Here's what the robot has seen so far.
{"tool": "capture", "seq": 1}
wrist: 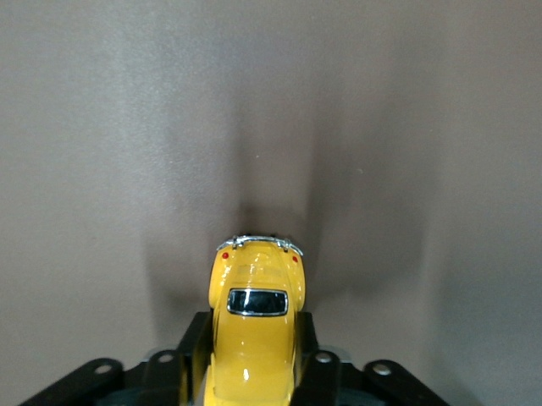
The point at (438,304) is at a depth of 17.9 cm.
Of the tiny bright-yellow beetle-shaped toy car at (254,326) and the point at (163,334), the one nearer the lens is the tiny bright-yellow beetle-shaped toy car at (254,326).
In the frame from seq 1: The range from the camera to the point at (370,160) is 15.5 cm.
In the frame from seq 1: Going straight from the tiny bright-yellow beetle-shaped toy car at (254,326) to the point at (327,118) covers 9.6 cm.
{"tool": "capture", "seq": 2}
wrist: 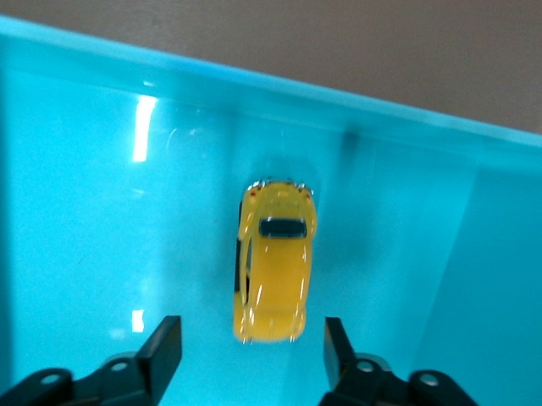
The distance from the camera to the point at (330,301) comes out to 23.2 cm.
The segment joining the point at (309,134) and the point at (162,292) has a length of 13.5 cm.
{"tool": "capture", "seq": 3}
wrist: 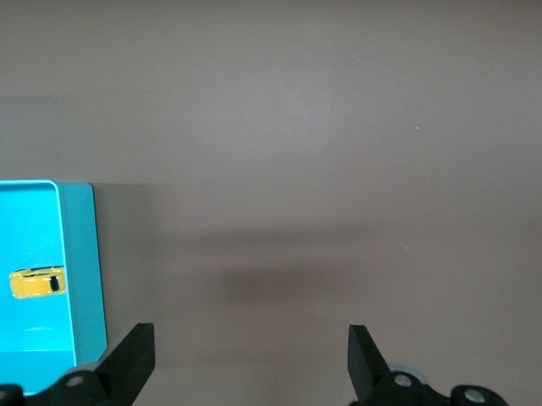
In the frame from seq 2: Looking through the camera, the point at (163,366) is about 13.2 cm away.
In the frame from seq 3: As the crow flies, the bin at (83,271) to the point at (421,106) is 58.6 cm.
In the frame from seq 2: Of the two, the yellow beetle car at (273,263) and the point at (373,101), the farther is the yellow beetle car at (273,263).
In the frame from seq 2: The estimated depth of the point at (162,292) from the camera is 20.8 cm.
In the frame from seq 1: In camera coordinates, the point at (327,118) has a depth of 14.8 cm.
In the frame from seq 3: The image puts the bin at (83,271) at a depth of 49.9 cm.
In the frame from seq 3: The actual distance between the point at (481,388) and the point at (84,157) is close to 59.1 cm.
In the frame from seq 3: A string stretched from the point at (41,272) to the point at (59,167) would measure 18.3 cm.
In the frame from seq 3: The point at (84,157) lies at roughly 53.5 cm from the camera.
